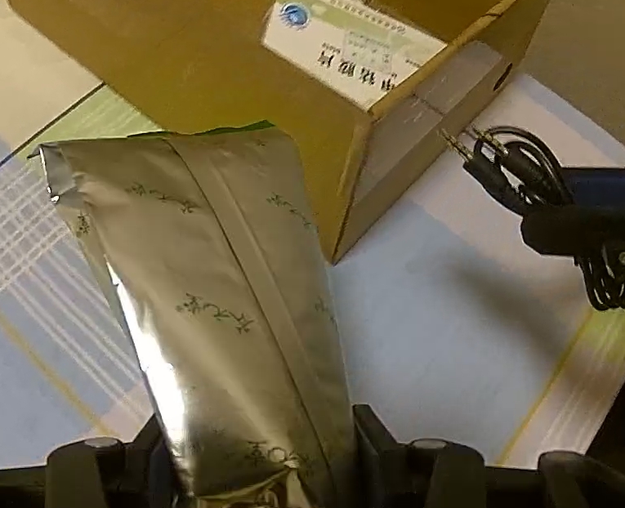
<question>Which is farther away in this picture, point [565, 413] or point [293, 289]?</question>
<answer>point [565, 413]</answer>
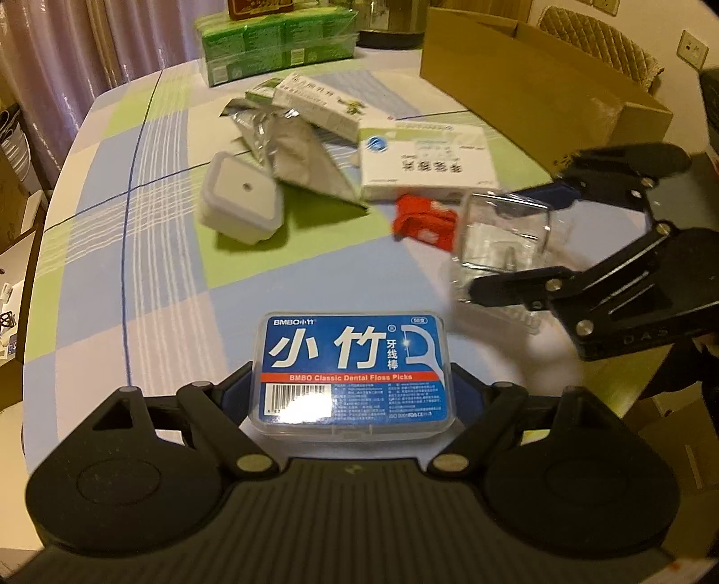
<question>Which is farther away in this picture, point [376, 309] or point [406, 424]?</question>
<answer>point [376, 309]</answer>
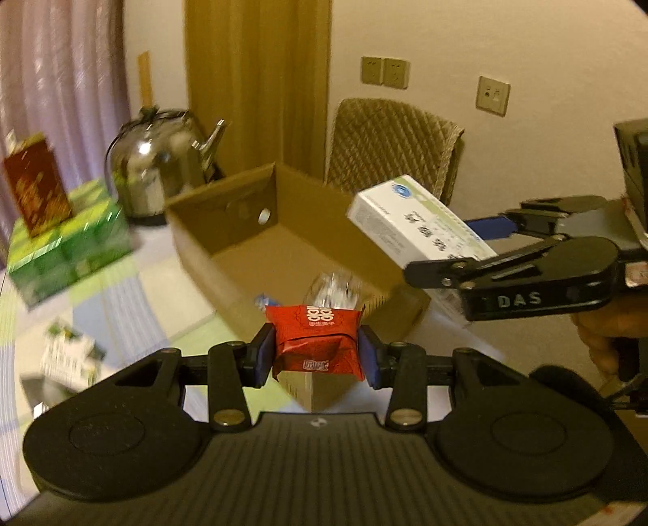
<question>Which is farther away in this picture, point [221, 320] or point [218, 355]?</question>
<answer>point [221, 320]</answer>
